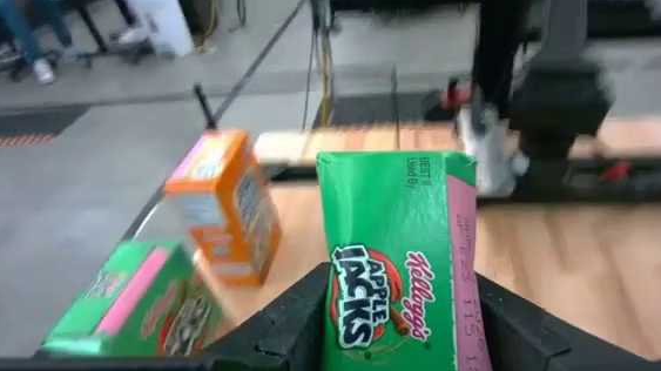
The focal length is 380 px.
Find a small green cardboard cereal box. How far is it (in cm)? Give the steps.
Location: (406, 368)
Edges: (329, 287), (477, 285)
Size in the image = sqrt((477 - 329)^2 + (287 - 285)^2) = 148 px
Physical size: about 3.0 cm
Distance from the camera = focal length * physical size / size in the image = 380 * 3.0 / 148 = 7.7 cm
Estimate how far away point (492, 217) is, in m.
0.433
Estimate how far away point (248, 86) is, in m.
2.861
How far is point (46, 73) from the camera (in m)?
3.456
